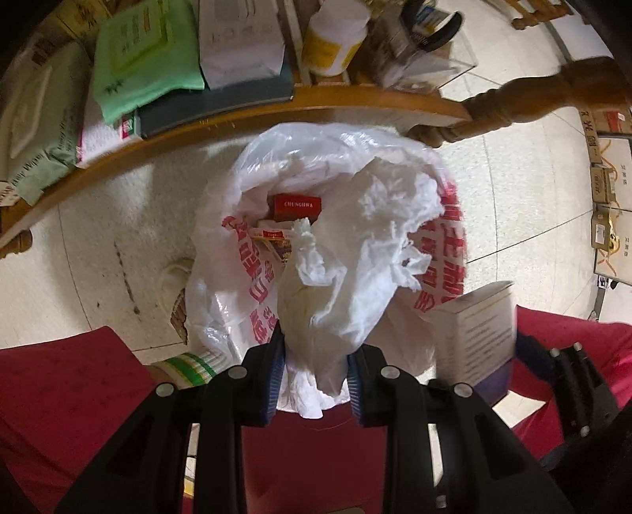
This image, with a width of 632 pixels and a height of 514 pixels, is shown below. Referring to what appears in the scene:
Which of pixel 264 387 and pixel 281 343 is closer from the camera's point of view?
pixel 264 387

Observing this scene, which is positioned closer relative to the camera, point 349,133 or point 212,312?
point 349,133

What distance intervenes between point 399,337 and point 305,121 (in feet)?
0.863

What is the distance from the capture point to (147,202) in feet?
1.053

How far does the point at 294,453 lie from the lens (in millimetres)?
222

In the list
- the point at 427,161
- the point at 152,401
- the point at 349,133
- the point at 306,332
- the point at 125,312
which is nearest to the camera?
the point at 152,401

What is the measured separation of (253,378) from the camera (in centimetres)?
7.5

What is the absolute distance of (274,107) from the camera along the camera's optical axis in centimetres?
18.2

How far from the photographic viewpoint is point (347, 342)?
8.4 cm

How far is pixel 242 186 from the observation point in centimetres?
15.3

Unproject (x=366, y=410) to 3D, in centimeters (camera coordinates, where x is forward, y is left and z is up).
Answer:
(6.2, -1.6, -4.3)

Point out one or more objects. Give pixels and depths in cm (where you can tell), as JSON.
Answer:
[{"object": "yellow-labelled bottle", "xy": [336, 44]}, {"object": "red cigarette pack", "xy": [296, 208], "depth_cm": 26.3}, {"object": "crumpled white tissue", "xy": [356, 253]}, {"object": "low wooden shelf", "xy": [277, 107], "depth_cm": 18.3}, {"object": "box", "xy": [474, 336], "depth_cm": 10.1}]

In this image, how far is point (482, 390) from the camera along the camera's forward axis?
101 mm

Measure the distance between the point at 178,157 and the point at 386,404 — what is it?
41.1 centimetres

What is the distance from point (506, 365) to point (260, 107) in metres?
0.272

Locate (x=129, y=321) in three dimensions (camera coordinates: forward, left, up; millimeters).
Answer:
(356, 352, -105)

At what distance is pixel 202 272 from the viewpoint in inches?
6.40

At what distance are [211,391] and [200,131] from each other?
0.218 m
